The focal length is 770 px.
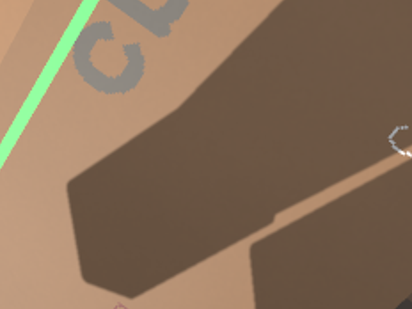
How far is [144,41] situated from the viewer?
9.5 cm

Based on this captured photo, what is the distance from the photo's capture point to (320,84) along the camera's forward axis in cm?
9.1

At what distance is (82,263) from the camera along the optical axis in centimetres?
10.8

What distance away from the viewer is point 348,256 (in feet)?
0.320

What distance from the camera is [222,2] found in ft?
0.297

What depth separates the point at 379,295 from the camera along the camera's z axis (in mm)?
98

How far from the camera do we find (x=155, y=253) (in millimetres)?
104

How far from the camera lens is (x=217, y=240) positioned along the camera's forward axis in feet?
0.332
